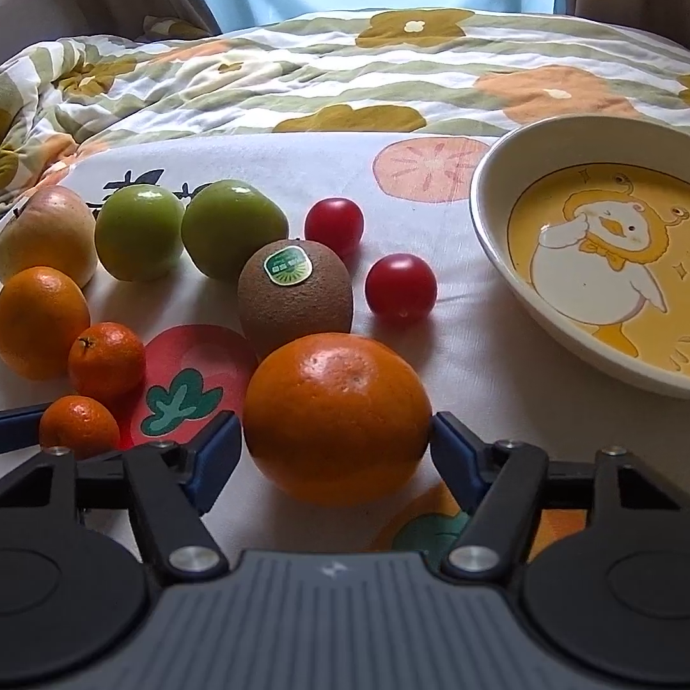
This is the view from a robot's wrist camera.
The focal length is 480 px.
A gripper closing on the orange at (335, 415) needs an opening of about 5.3 centimeters.
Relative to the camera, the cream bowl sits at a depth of 25.2 centimeters.
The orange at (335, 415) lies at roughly 12.1 centimeters from the camera.
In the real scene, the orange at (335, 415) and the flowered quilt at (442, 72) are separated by 86.7 centimeters, point to point.
